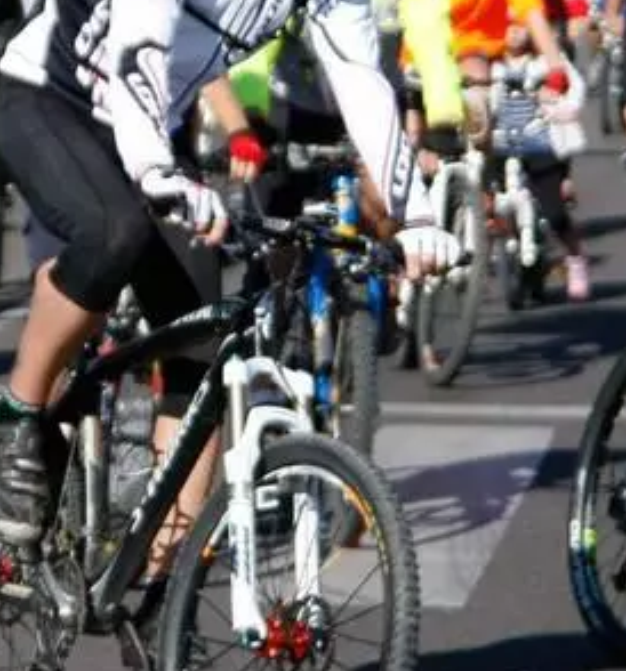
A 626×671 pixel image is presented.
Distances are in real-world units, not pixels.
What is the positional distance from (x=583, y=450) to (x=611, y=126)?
15.8 meters

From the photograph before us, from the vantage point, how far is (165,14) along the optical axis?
6.72 meters

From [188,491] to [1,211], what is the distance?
893cm

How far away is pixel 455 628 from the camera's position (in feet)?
28.8

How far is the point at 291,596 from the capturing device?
6472mm

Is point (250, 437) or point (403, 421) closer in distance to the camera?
point (250, 437)

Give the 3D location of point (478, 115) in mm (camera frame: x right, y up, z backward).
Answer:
(643, 856, -14573)

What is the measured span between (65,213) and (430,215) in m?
0.70

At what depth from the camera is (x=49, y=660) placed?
23.1 feet

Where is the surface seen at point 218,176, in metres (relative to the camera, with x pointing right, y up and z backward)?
(-0.34, 0.58, -13.65)

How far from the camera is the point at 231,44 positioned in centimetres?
708

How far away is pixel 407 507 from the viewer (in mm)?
10439

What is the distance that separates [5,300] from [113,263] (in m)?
8.60

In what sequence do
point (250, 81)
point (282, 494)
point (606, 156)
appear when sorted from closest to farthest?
point (282, 494) < point (250, 81) < point (606, 156)

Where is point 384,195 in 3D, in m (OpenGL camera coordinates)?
(0.13, 0.26, -7.01)

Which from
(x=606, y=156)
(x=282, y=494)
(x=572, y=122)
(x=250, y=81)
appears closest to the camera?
(x=282, y=494)

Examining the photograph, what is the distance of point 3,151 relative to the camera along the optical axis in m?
7.24

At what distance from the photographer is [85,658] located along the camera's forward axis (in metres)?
8.29

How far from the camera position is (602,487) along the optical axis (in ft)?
27.4

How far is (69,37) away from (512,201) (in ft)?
26.2

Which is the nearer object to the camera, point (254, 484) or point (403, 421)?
point (254, 484)

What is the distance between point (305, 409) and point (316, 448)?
0.19m

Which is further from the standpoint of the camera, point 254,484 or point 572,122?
point 572,122
